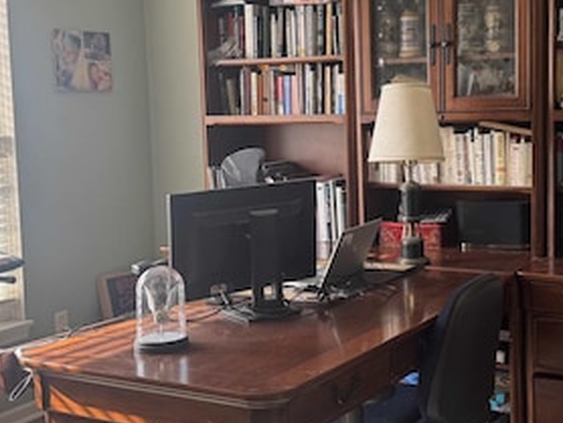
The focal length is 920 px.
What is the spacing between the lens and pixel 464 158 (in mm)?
3690

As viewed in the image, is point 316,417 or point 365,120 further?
point 365,120

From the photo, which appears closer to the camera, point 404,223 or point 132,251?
point 404,223

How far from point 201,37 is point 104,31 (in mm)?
657

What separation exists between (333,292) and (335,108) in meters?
1.22

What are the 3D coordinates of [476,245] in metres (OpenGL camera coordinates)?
(0.81, -0.14, -3.75)

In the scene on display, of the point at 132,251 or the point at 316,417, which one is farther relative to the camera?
the point at 132,251

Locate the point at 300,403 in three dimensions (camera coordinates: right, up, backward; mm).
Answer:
(49, -462, -2229)

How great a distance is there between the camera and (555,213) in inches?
140

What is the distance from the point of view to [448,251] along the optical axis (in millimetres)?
3715

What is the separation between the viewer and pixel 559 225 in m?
3.58

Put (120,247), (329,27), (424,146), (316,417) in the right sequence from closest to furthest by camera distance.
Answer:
(316,417) → (424,146) → (329,27) → (120,247)

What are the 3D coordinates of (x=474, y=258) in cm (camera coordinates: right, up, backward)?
(76, -18, -356)

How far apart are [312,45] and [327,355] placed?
1.98 m

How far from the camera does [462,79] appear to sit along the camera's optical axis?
3.57 meters

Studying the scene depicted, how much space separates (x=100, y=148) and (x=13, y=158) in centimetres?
54

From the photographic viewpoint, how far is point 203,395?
2152 millimetres

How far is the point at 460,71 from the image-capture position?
3.57m

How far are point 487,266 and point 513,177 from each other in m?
0.41

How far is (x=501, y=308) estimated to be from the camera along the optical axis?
2.83m

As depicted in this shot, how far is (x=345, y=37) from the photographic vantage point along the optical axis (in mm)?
3802

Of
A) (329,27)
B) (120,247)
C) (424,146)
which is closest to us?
(424,146)

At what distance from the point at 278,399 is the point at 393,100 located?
1.58 meters
